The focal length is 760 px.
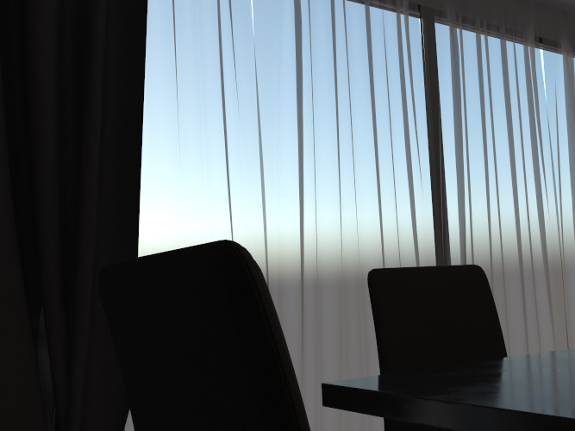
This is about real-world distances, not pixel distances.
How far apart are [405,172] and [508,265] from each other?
3.20 feet

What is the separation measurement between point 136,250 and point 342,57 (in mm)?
1549

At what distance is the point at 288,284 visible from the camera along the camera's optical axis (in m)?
3.51

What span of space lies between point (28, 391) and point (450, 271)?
5.27 feet

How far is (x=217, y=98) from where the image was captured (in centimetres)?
337

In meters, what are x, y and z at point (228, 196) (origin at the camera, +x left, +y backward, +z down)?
(0.25, -3.33, -0.08)

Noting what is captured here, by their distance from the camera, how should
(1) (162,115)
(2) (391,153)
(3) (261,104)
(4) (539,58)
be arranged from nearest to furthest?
(1) (162,115) → (3) (261,104) → (2) (391,153) → (4) (539,58)

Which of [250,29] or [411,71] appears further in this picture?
[411,71]

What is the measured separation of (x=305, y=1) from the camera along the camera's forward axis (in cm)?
374

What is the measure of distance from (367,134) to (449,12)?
3.31ft

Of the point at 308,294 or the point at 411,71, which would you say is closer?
the point at 308,294

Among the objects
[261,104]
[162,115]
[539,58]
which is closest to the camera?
[162,115]

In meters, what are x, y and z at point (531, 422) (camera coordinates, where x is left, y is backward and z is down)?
(-0.29, -0.89, 0.25)

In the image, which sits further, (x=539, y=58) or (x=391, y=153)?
(x=539, y=58)

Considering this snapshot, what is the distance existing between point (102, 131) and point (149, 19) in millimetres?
628

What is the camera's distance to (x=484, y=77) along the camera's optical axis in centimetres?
445

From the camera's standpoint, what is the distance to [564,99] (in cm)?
485

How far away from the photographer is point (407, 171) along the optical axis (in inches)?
156

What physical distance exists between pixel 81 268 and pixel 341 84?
167 centimetres

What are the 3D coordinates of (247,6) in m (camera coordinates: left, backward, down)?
(0.18, -3.54, -0.96)

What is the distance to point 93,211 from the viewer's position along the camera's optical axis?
2.84 metres

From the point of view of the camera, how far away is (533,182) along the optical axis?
4573mm

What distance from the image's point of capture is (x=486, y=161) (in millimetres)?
4302
